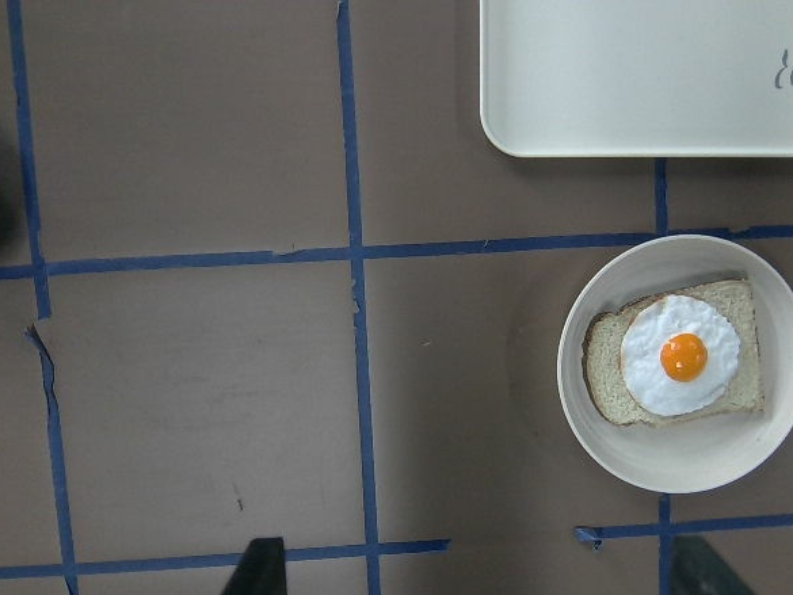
Operator: With depth held fixed, what translation aligns the gripper with the bread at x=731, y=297?
Robot: Right by 22.2 centimetres, then up by 4.4 centimetres.
Operator: What's the forward offset of the bread from the fingertips along the tool axis?
Robot: 33.0 centimetres.
